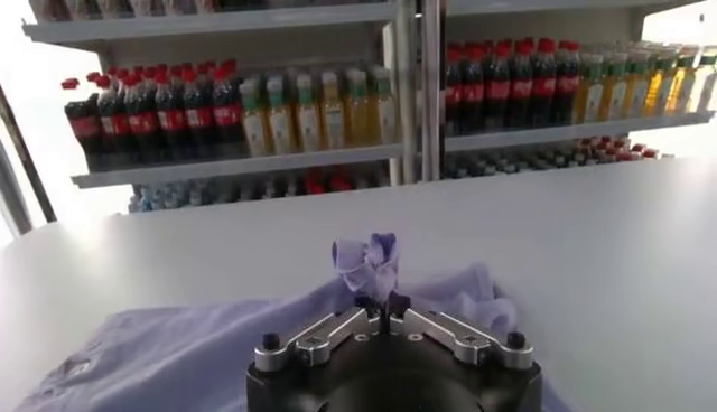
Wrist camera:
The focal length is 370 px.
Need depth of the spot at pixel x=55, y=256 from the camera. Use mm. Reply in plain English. The spot at pixel x=55, y=256 sits about 398 mm away.
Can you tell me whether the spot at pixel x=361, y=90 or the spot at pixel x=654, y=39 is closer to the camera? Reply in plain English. It looks like the spot at pixel x=361, y=90 is nearer.
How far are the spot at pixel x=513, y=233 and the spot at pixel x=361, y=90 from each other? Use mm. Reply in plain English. Around 724 mm.
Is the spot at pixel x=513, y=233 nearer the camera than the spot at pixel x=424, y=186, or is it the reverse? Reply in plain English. The spot at pixel x=513, y=233, I think.
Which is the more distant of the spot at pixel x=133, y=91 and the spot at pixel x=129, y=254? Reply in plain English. That's the spot at pixel x=133, y=91.
